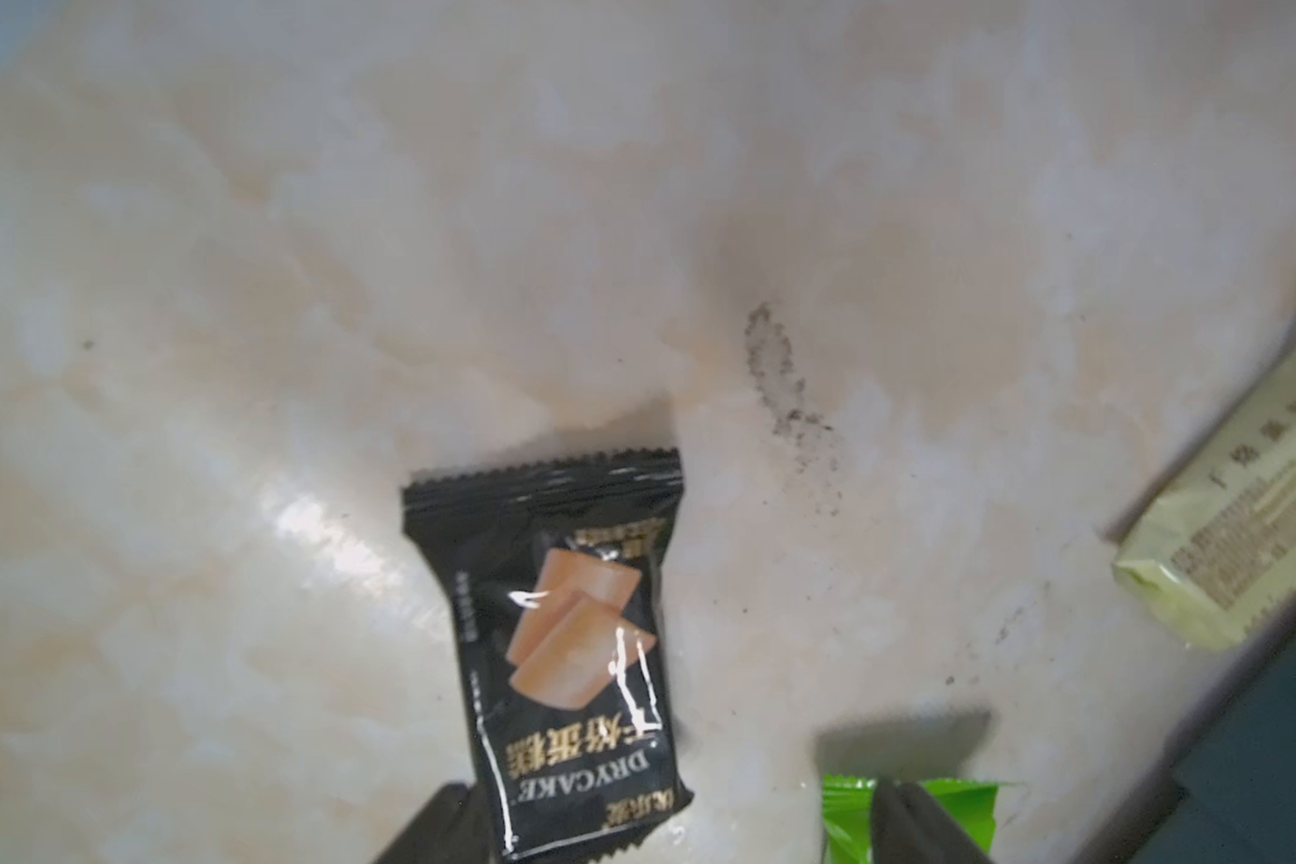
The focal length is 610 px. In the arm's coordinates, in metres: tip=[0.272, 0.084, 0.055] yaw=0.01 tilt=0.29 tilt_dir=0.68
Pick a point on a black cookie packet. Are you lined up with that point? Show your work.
Black cookie packet: pixel (571, 662)
Spot straight below the gripper: (619, 656)
Offset right in the image ≈ -0.010 m
Offset up in the image ≈ 0.000 m
Image right, in the arm's axes = (cos(yaw), sin(yaw)) = (cos(0.01), sin(0.01)) = (1.000, 0.010)
Image up, in the arm's axes = (-sin(yaw), cos(yaw)) = (-0.010, 1.000)
Move = offset right × image right + offset up × image up = -0.010 × (1.000, 0.010) + 0.000 × (-0.010, 1.000) = (-0.010, 0.000) m
Target = tip + move = (0.272, 0.084) + (-0.010, 0.000) = (0.262, 0.084) m
Length of the move = √((-0.010)² + 0.000²) = 0.010 m
Lined up (within 0.02 m)? 0.010 < 0.02, so yes
